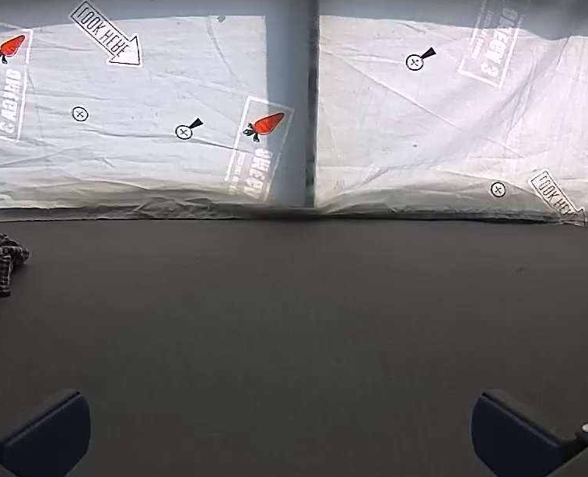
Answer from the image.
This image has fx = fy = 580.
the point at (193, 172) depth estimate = 105 cm
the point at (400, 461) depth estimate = 51 cm
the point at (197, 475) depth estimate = 49 cm
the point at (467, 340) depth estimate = 70 cm
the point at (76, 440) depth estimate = 13 cm
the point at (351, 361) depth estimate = 66 cm
